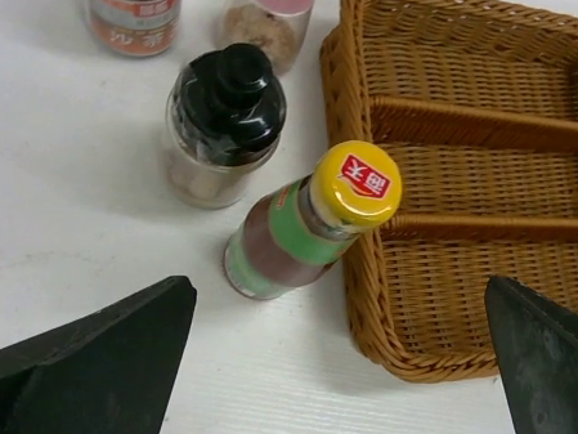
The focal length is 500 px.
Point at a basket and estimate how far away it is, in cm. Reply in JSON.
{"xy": [552, 141], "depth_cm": 44.0}
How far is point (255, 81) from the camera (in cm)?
23.0
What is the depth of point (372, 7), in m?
0.385
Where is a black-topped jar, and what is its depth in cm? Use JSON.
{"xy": [227, 99], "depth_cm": 23.9}
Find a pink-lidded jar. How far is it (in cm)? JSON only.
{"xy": [267, 13], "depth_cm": 31.8}
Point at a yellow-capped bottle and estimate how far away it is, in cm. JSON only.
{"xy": [299, 231], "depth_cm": 20.8}
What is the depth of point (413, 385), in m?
0.378
